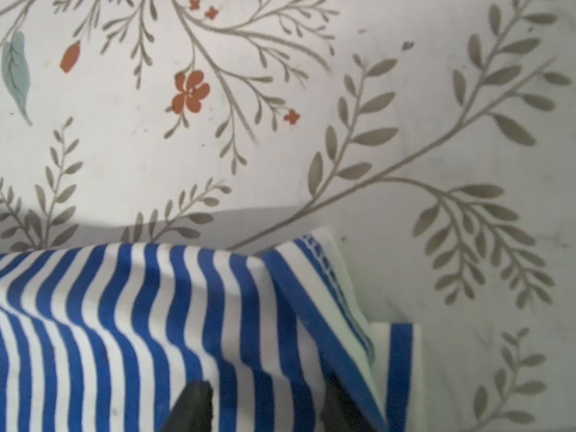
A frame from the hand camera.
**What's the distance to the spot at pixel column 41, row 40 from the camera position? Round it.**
13 cm

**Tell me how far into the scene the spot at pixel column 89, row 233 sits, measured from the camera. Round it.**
13 cm

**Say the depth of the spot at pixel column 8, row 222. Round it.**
13 cm

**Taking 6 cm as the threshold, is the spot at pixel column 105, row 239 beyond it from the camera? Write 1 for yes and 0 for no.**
1

